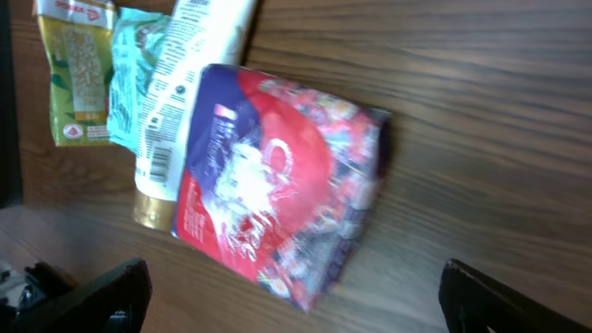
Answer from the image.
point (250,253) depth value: 187 mm.
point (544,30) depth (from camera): 146 mm.
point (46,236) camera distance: 458 mm.
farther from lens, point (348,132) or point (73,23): Point (73,23).
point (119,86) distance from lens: 256 mm.
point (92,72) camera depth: 265 mm.
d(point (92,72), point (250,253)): 219 mm.
